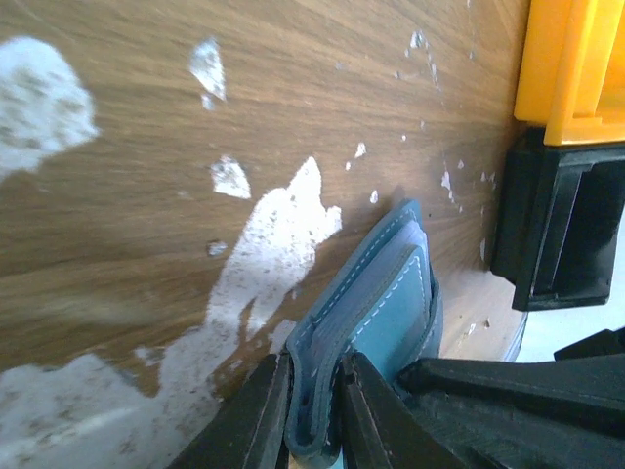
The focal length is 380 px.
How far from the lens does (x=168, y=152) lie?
6.1 cm

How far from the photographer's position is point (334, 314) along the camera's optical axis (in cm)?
10.1

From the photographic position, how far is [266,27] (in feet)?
0.233

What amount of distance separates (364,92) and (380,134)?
0.016m

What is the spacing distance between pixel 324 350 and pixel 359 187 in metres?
0.047

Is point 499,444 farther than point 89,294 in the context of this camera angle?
Yes

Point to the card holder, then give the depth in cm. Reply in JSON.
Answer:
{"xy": [376, 322], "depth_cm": 10.1}

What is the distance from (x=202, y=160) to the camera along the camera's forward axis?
6.6 cm

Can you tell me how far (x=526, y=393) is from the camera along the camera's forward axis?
104 millimetres

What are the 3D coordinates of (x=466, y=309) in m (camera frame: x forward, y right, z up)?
(0.265, 0.108, -0.049)

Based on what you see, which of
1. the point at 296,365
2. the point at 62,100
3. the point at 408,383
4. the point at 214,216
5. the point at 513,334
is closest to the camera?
the point at 62,100

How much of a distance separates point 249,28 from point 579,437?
125 millimetres

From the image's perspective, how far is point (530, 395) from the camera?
10.4 cm

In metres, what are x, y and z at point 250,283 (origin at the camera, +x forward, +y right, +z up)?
(0.083, -0.013, -0.010)

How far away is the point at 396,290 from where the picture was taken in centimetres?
10.5

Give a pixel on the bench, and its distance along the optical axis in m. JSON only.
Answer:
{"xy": [128, 244], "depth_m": 0.059}

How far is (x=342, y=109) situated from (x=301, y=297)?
0.049 meters

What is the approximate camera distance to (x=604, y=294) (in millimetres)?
282

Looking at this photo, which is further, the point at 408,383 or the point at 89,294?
the point at 408,383
